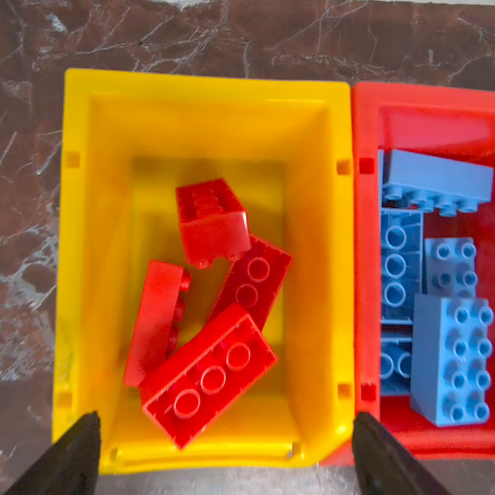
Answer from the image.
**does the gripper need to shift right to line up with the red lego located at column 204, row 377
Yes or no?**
No

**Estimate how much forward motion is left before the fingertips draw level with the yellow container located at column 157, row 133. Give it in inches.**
4.4 inches

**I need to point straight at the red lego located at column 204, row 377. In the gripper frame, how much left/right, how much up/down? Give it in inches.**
Left: 0.4 inches / down: 1.4 inches

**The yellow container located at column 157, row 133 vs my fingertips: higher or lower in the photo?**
Higher

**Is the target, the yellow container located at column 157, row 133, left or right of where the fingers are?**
Left

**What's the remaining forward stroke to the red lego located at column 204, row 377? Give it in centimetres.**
5.1 centimetres

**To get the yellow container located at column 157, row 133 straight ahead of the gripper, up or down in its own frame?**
Up

